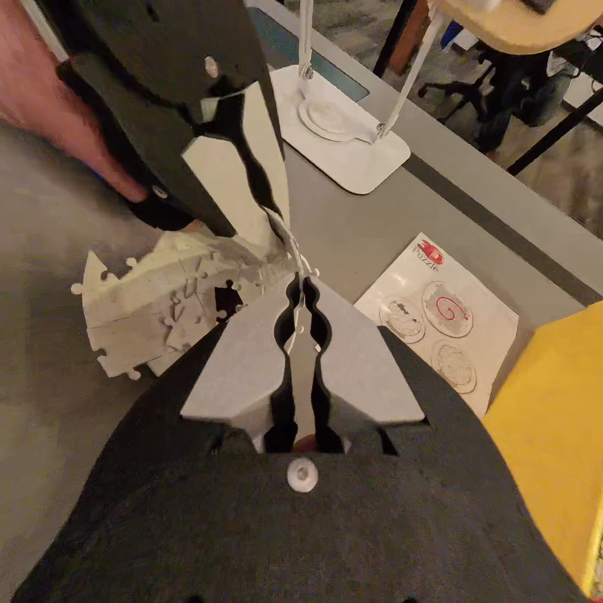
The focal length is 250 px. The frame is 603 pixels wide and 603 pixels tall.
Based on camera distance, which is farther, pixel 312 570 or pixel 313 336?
pixel 313 336

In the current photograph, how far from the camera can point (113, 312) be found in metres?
0.15

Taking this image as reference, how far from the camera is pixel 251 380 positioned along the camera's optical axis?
2.88 inches

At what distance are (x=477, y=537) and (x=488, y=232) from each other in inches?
16.87

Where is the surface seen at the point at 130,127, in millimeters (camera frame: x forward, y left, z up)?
(78, 52, 53)

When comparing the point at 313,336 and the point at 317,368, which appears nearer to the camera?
the point at 317,368

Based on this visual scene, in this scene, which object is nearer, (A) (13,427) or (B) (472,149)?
(A) (13,427)

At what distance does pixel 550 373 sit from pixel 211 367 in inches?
10.51

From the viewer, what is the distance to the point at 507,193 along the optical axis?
0.43 m

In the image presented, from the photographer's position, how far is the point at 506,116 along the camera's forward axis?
5.149ft

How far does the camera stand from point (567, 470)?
131 mm

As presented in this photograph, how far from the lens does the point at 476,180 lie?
419mm

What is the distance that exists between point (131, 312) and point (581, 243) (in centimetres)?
66.7

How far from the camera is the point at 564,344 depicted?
22.3cm

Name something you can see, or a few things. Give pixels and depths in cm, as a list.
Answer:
- yellow bin [551, 408]: 17.4 cm

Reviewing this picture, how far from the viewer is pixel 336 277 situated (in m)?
0.25

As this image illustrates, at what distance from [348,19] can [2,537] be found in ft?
11.76

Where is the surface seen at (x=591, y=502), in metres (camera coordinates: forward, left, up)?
(0.112, -0.129, -0.089)
